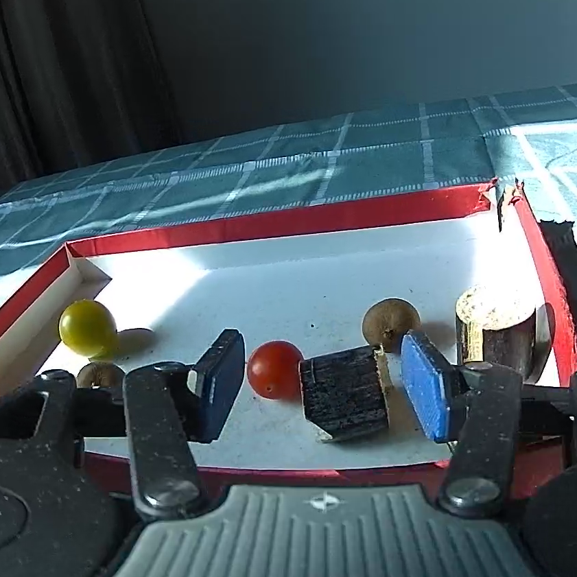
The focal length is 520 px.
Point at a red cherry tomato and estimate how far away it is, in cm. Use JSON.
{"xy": [275, 368], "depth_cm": 21.7}
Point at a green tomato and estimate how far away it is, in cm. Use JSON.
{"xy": [88, 327], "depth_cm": 26.5}
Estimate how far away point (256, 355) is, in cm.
22.3
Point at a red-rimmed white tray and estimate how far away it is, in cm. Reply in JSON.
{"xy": [274, 217], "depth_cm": 32.9}
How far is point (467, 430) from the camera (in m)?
0.072
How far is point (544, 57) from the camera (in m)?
0.974
